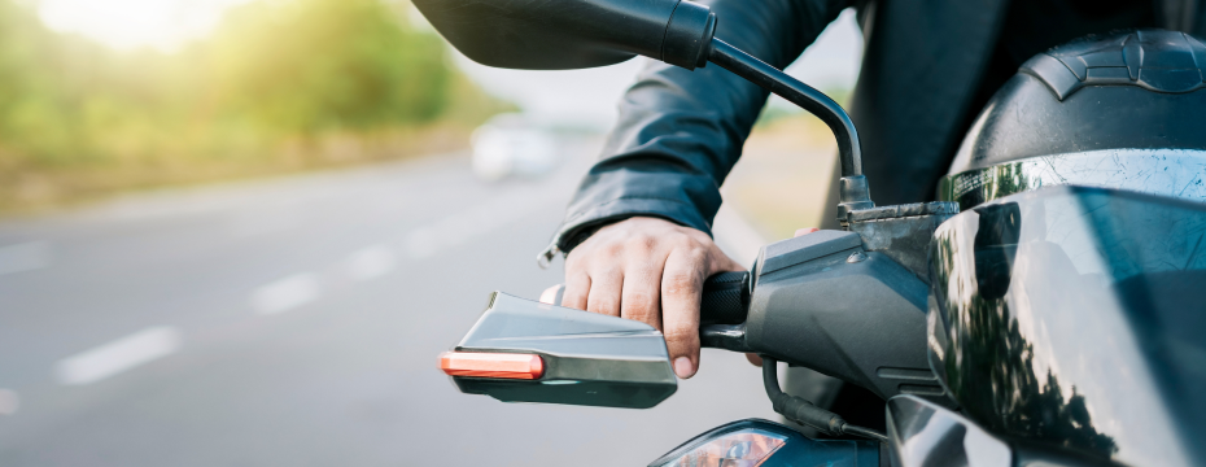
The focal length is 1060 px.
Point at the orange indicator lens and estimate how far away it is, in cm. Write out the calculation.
Pixel: (492, 365)
Opposite edges: (440, 362), (543, 367)
Span in the image = sqrt((543 - 440)^2 + (367 - 362)^2) = 103 px
True span: about 6.8 cm
Depth = focal length * true span / span in the image = 1060 * 6.8 / 103 = 70.0 cm
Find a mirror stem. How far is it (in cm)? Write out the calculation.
Pixel: (815, 107)
Opposite edges: (715, 38), (874, 205)
Span in the image = sqrt((874 - 715)^2 + (205 - 38)^2) = 231 px
True span: about 16.1 cm
Depth = focal length * true span / span in the image = 1060 * 16.1 / 231 = 73.9 cm
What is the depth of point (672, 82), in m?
0.994
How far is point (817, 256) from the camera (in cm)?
71.3
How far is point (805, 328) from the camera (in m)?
0.702
